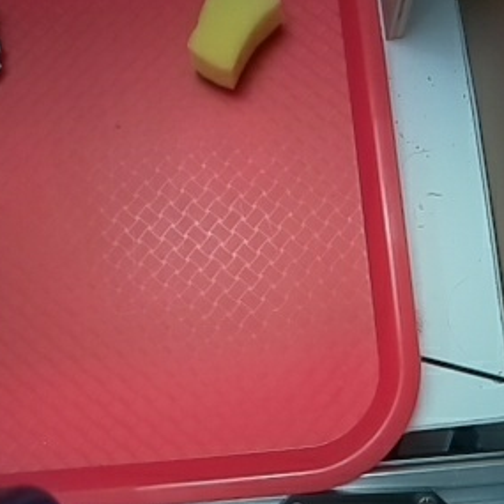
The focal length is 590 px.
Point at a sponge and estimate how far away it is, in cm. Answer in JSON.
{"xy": [234, 20], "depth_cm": 27.5}
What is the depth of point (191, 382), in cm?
29.1
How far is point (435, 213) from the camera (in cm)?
29.9
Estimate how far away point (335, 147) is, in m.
0.300
